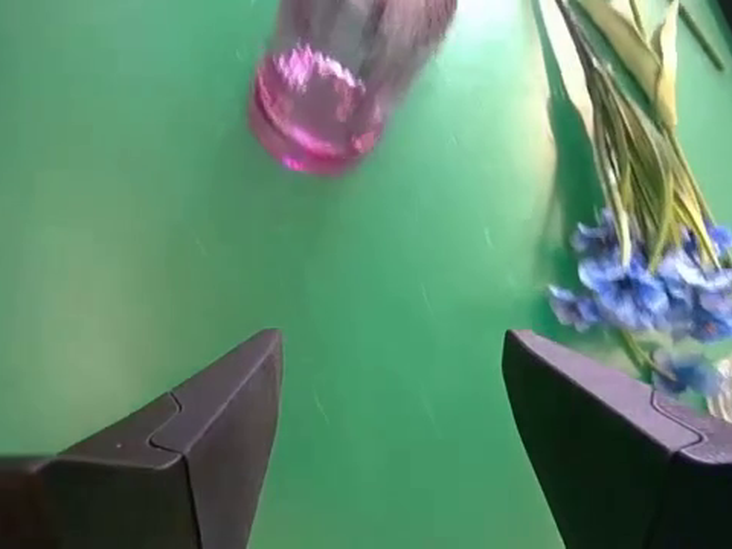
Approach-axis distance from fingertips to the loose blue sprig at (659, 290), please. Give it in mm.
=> Approx. 125 millimeters.
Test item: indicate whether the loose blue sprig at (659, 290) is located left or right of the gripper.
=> Pretty sure it's right.
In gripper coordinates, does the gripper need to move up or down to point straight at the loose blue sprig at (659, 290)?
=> It's down.
